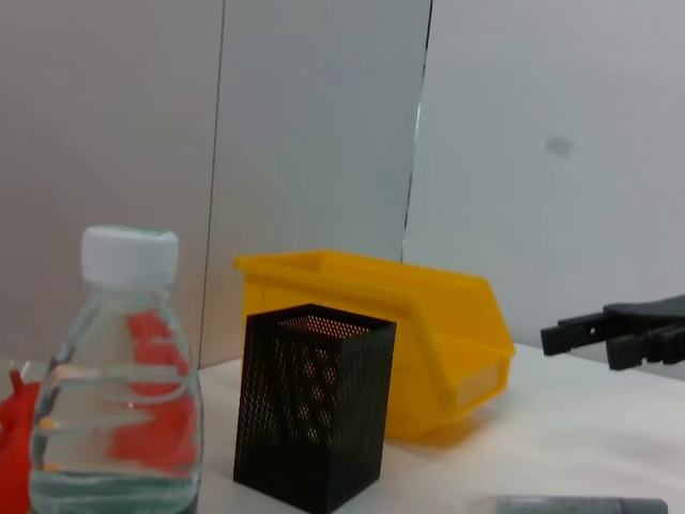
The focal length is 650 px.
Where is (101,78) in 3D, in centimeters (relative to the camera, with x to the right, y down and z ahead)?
(-17.5, -13.5, 49.3)

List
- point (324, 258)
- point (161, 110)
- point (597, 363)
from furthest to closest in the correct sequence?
1. point (597, 363)
2. point (324, 258)
3. point (161, 110)

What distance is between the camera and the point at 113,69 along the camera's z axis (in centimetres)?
50.0

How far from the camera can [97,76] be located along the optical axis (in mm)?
490

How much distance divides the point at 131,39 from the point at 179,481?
38.8 centimetres

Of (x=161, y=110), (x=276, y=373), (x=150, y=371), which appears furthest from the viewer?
(x=161, y=110)

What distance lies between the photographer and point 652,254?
0.79 meters

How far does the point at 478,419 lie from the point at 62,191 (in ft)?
1.27

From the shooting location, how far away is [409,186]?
934 mm

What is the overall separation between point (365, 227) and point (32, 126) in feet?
1.55

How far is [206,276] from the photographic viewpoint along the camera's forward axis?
620 millimetres

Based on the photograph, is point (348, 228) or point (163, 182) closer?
point (163, 182)

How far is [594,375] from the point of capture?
29.25 inches

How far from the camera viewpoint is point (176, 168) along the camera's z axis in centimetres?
56.7

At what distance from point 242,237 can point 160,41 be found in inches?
7.95

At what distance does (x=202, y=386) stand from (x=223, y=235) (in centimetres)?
14.4

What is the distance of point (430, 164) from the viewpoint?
914 millimetres

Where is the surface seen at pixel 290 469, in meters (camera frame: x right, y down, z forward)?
(-0.027, 0.127, 0.396)

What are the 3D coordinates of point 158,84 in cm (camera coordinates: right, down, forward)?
(-14.4, -14.4, 53.8)

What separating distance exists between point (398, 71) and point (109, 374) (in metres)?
0.71

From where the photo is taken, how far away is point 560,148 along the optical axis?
2.702 feet

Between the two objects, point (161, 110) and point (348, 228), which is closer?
point (161, 110)

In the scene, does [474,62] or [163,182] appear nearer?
[163,182]
